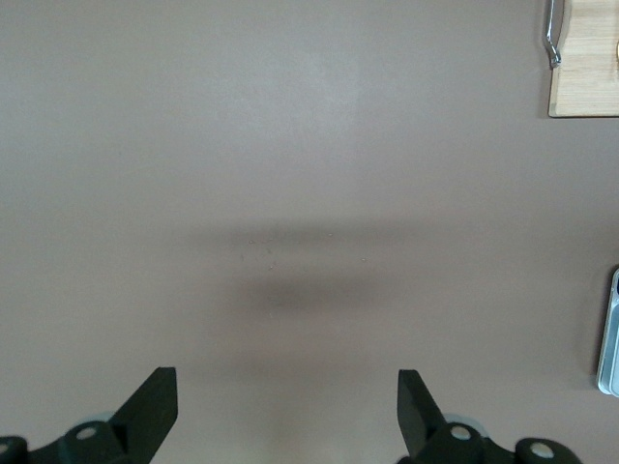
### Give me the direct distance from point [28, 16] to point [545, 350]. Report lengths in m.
About 0.839 metres, straight-line.

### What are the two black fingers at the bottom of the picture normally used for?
Gripping and picking up objects

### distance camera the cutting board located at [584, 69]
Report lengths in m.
Estimated at 0.474 metres.

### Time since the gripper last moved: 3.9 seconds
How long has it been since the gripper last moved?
3.9 seconds

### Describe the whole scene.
The view looks onto a plain greyish-beige surface that is mostly empty, with soft reflections and darker shadowy patches near the middle. Two black gripper fingers reach in from the bottom corners. A pale wooden board-like item with a metal handle is cut off at the top right, and a light blue item with a rounded corner is cut off at the right edge.

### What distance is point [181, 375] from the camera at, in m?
0.573 metres or so.

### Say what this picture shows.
A robot gripper's two black fingers are over a mostly bare, greyish surface, with a pale wooden item and a light blue item partly visible at the right side.

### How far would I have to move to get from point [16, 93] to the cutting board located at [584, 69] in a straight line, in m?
That's roughly 0.729 metres.

